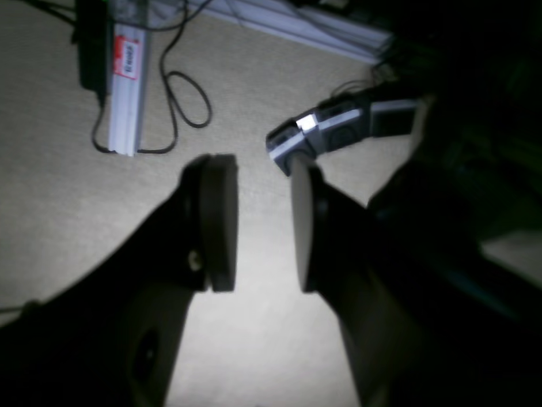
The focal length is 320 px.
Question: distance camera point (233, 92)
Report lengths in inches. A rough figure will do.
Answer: 13 in

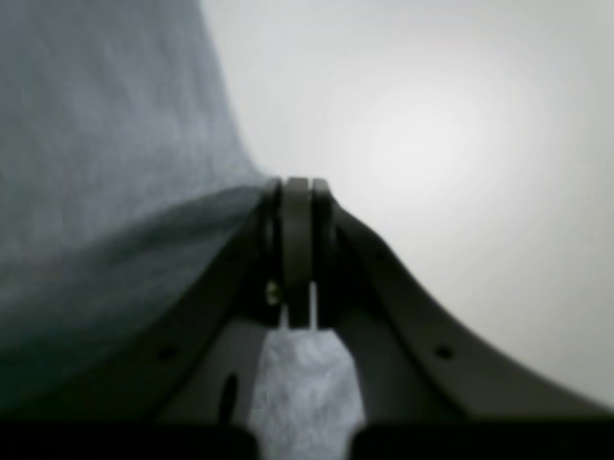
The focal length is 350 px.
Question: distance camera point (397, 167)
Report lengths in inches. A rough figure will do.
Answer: 6 in

